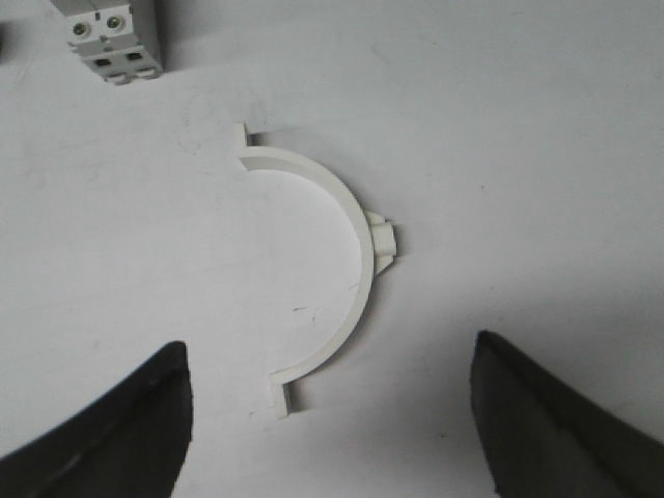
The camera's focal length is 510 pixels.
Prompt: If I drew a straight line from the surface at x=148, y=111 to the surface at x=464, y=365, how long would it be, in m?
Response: 0.226 meters

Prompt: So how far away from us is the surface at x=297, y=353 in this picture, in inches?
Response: About 10.5 inches from the camera.

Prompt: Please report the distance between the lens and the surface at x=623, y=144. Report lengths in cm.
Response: Maybe 27.9 centimeters.

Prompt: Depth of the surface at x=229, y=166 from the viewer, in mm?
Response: 291 millimeters, roughly.

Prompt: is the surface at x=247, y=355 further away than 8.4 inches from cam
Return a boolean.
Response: true

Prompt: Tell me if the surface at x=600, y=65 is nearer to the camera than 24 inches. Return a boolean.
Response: true

